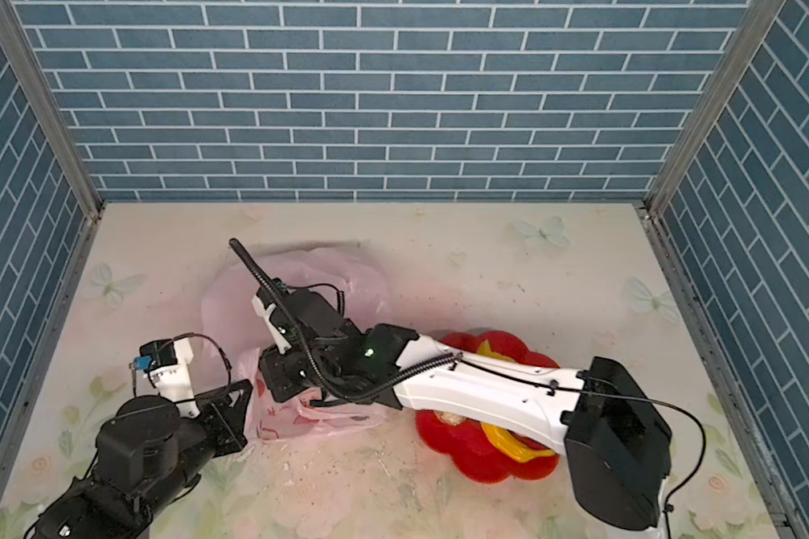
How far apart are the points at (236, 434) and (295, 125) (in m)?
0.66
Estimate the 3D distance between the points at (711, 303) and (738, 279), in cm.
10.0
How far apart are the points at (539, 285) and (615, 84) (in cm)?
38.5
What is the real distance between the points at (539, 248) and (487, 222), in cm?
11.5
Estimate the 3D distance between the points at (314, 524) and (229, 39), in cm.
76.8
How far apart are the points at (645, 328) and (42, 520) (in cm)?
96.4
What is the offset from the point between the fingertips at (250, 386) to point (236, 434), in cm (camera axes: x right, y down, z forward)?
0.3, 2.9, -10.4
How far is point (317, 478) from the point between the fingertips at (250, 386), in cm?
22.9
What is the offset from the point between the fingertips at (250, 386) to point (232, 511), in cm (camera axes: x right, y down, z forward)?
-4.5, 20.2, 11.0
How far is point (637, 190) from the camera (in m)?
1.26
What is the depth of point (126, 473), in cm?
51.2
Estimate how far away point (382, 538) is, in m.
0.82
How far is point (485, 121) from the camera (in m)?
1.11
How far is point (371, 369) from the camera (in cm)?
62.4
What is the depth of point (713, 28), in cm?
98.0
